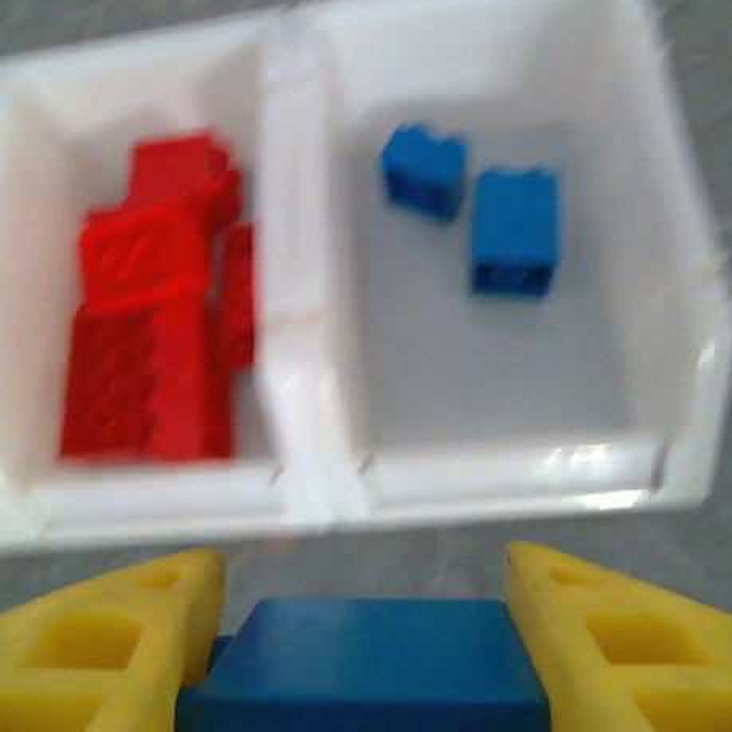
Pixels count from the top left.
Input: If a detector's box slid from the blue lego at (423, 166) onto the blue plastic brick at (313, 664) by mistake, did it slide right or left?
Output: left
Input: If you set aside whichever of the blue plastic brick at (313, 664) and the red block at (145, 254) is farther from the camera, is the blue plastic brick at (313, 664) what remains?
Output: yes
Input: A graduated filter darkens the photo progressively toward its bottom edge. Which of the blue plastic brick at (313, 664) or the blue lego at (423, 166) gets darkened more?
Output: the blue plastic brick
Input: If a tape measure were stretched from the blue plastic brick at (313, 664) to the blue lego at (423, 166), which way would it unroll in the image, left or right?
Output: right
